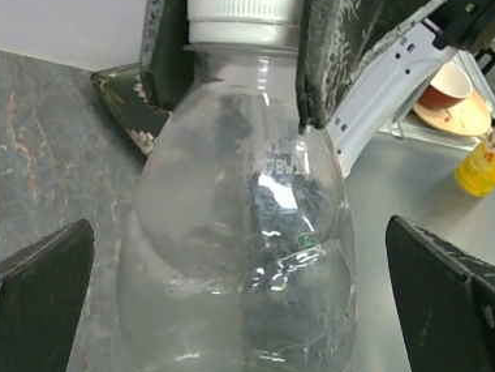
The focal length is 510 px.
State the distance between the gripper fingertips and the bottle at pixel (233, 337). Approximately 5 cm.
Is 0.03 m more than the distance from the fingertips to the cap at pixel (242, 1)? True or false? False.
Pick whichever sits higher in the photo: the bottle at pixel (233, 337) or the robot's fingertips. The robot's fingertips.
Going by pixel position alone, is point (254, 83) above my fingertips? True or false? True.
